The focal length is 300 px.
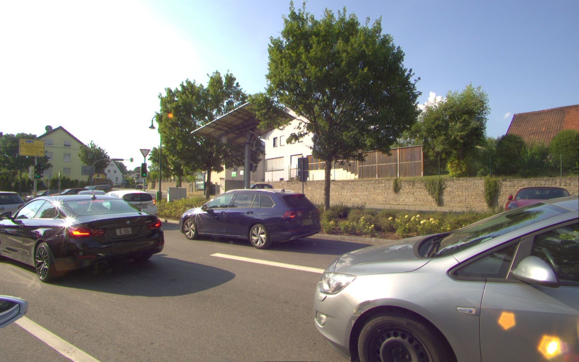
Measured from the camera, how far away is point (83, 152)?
53.6 metres

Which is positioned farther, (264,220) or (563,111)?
(563,111)

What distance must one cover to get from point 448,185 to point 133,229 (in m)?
20.6

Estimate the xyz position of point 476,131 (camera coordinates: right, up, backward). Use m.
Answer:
(13.00, 3.69, -20.68)

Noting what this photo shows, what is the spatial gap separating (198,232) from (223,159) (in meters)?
11.8

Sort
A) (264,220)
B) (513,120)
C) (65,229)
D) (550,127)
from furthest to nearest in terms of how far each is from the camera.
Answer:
(513,120) → (550,127) → (264,220) → (65,229)

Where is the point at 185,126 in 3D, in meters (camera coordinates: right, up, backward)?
(-6.27, 3.44, -17.76)

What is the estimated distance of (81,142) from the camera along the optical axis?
61.4 meters

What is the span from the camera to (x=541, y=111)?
3560cm

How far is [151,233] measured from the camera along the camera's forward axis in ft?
18.1

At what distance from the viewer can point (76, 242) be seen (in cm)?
457

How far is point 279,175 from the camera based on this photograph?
138ft

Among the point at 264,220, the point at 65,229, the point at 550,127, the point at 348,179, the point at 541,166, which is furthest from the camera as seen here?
the point at 550,127

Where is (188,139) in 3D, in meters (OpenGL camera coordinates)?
(-5.55, 2.48, -16.26)

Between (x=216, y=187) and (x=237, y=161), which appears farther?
(x=216, y=187)

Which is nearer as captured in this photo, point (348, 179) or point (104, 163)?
point (348, 179)

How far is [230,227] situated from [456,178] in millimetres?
18374

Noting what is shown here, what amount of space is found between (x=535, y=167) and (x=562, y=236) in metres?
21.1

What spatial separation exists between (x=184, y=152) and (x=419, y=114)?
1251cm

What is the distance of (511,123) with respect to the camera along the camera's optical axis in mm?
36368

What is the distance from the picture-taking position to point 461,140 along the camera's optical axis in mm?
20461

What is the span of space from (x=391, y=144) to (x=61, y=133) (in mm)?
69861

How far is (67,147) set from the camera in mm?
59667
